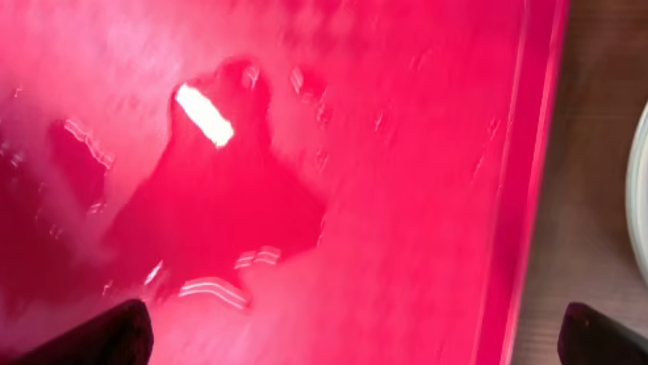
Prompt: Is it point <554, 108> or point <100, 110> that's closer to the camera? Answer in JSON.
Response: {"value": "point <554, 108>"}

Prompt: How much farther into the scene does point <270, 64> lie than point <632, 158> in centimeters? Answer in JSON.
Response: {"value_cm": 5.2}

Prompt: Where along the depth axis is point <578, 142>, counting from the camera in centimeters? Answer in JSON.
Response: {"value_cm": 19.0}

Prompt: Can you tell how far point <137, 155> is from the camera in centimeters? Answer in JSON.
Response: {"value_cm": 25.2}

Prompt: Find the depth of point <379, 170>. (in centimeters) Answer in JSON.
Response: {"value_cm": 21.6}

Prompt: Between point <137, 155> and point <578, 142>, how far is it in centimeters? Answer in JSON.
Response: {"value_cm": 23.4}

